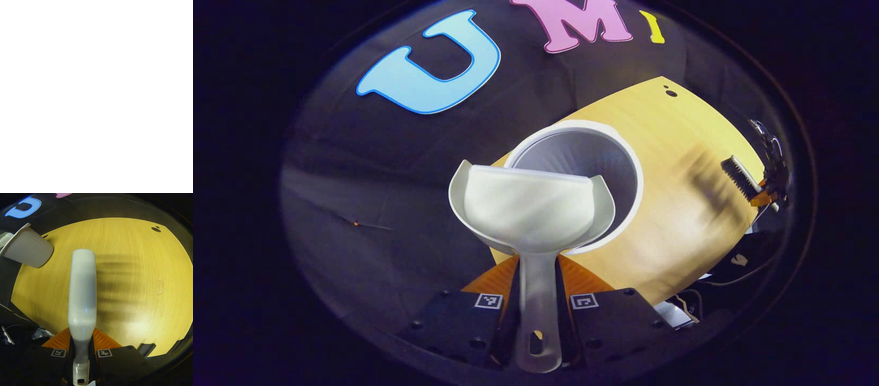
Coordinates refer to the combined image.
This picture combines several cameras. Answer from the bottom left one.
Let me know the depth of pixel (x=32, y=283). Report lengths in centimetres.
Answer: I'd estimate 32.5 centimetres.
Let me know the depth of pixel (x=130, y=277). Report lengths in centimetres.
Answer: I'd estimate 21.9 centimetres.
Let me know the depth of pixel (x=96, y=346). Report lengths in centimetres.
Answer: I'd estimate 7.9 centimetres.
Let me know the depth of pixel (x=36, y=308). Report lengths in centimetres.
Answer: I'd estimate 29.1 centimetres.
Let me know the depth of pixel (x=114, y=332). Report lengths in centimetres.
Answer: I'd estimate 20.1 centimetres.
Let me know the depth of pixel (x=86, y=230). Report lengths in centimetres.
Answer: I'd estimate 29.2 centimetres.
